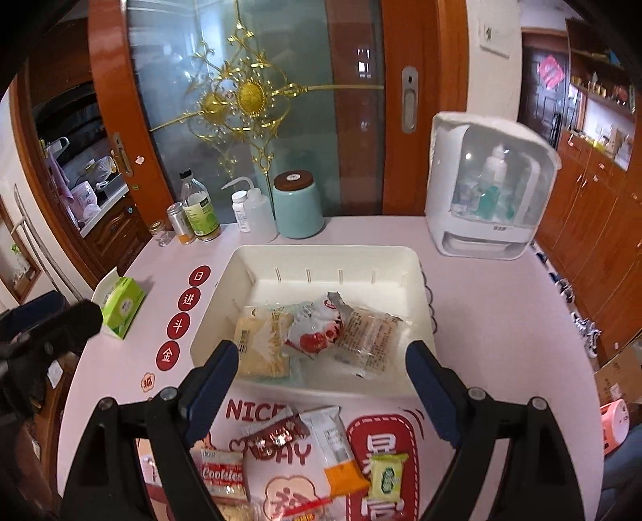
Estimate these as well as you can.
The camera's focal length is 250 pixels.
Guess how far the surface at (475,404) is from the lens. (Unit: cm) 6.1 cm
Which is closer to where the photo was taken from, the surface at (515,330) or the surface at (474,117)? the surface at (474,117)
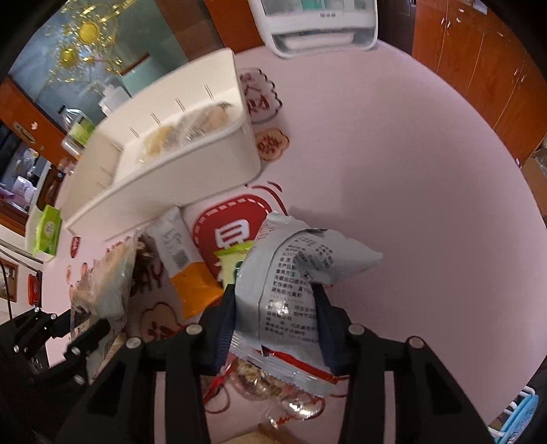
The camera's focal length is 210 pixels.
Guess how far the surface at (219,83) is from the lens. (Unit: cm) 28.1 cm
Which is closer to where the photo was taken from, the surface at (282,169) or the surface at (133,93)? the surface at (282,169)
